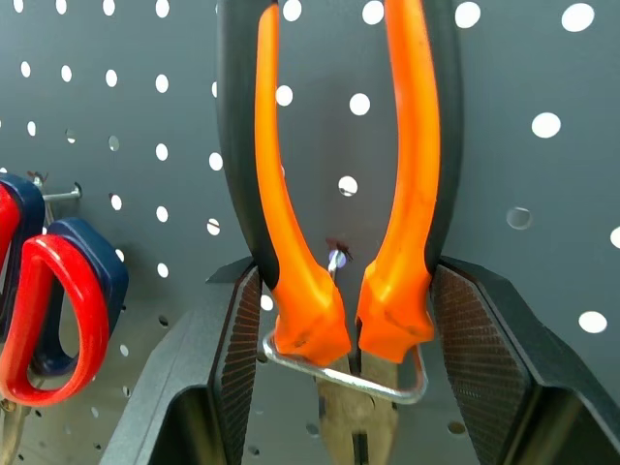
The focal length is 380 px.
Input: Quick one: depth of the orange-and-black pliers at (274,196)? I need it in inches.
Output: Maybe 3.1 inches.
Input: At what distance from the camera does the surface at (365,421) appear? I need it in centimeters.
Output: About 11.6 centimeters from the camera.
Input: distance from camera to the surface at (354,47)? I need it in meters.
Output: Looks like 0.110 meters.
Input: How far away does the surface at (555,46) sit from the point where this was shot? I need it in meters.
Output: Looks like 0.093 meters.
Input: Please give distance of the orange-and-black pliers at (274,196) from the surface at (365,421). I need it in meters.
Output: Around 0.079 meters, point to point.
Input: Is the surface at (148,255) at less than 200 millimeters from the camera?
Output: Yes.
